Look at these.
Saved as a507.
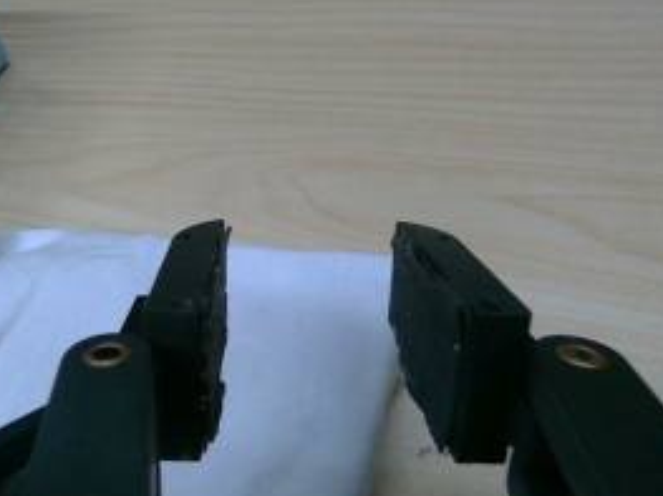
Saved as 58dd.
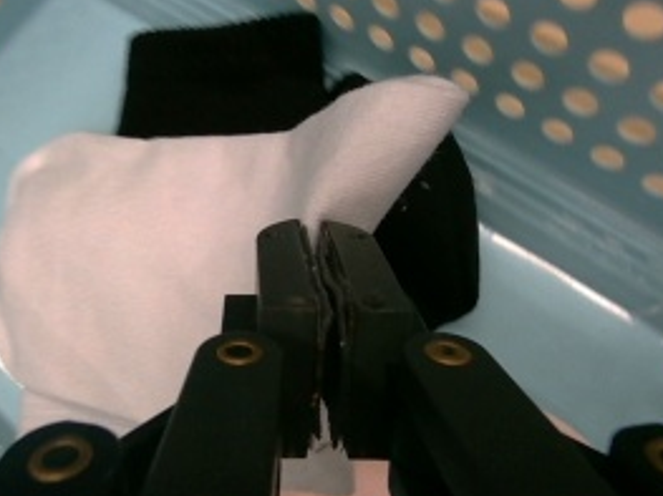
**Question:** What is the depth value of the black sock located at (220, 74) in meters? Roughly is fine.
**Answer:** Approx. 0.18 m.

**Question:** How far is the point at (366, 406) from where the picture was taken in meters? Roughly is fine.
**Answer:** Approx. 0.08 m.

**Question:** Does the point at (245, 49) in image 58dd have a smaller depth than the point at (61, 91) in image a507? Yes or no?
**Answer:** Yes.

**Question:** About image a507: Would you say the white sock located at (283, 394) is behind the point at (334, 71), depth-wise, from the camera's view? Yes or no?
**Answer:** No.

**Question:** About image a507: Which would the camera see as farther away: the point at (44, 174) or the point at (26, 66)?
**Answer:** The point at (26, 66).

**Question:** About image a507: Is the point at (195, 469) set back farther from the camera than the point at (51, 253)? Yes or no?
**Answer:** No.

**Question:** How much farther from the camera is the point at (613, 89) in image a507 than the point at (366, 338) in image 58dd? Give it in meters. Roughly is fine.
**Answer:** 0.14 m.

